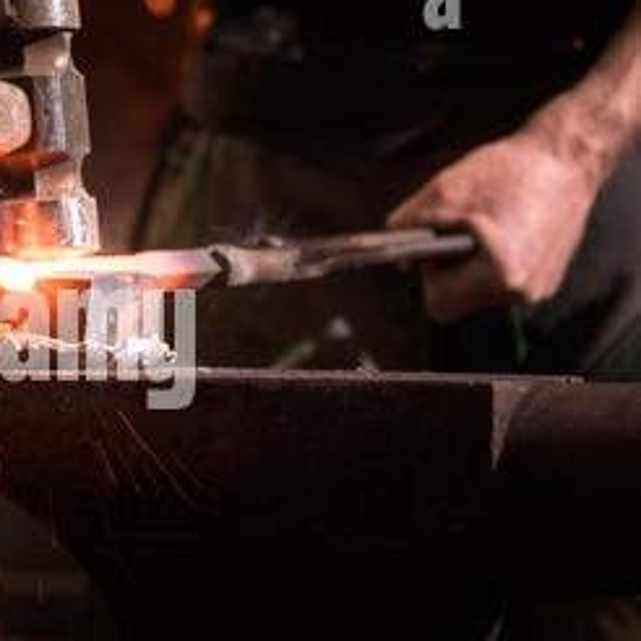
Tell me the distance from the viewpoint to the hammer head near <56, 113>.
47.5 in.

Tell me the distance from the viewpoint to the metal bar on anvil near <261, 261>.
49.9 in.

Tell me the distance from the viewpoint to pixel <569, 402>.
42.1 in.

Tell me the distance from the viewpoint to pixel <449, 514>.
41.6 in.

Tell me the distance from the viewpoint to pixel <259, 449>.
42.3 in.

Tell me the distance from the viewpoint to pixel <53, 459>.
43.6 in.

